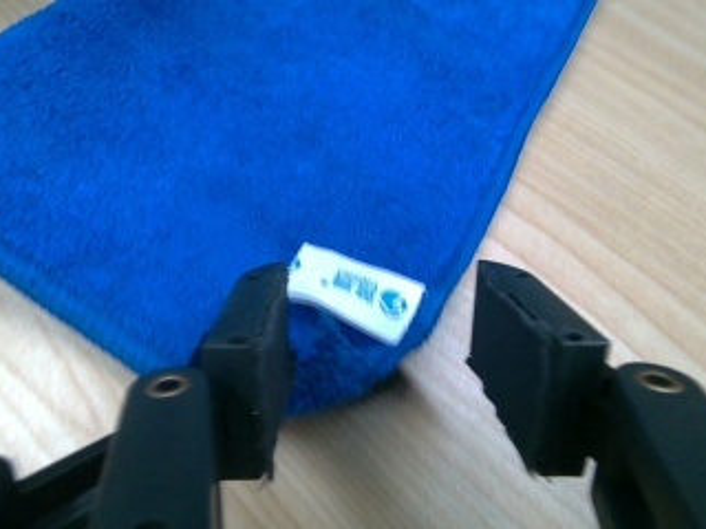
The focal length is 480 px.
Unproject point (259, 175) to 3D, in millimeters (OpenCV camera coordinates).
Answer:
(-28, -27, 143)

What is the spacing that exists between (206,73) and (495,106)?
0.100 meters

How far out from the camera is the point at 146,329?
0.115 metres

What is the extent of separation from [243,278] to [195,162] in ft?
0.218

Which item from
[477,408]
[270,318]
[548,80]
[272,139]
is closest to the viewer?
[270,318]

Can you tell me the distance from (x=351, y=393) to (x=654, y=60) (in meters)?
0.191

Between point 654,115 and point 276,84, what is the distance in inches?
5.58

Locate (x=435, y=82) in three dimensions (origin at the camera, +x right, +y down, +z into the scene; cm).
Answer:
(2.9, -6.5, 17.0)

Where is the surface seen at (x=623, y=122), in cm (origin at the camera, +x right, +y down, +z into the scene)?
(10.0, -5.3, 18.0)

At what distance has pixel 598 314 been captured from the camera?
141 millimetres

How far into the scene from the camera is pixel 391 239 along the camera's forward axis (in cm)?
14.0

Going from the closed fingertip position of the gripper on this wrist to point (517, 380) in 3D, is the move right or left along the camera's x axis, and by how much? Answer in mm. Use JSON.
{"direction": "right", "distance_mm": 21}

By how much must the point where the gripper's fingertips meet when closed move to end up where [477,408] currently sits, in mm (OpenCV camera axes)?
(26, 31, 12)

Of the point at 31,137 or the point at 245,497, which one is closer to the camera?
the point at 245,497

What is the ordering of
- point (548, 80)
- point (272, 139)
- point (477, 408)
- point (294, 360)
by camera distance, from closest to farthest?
1. point (294, 360)
2. point (477, 408)
3. point (272, 139)
4. point (548, 80)

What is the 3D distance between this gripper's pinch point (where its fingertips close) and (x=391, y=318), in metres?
0.007

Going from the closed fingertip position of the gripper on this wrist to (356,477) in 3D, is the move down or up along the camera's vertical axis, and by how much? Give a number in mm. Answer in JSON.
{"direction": "down", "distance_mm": 44}

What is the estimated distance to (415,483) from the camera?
4.50 inches

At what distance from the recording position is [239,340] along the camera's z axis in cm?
7.0

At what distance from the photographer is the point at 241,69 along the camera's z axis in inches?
6.31

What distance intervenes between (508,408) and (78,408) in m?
0.097

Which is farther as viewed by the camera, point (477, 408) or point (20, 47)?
point (20, 47)

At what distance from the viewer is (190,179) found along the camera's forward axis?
139mm

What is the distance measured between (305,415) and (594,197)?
0.120 metres

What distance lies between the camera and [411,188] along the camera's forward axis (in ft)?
0.490

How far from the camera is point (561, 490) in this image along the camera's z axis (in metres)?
0.118

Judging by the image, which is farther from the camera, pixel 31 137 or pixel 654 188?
pixel 654 188
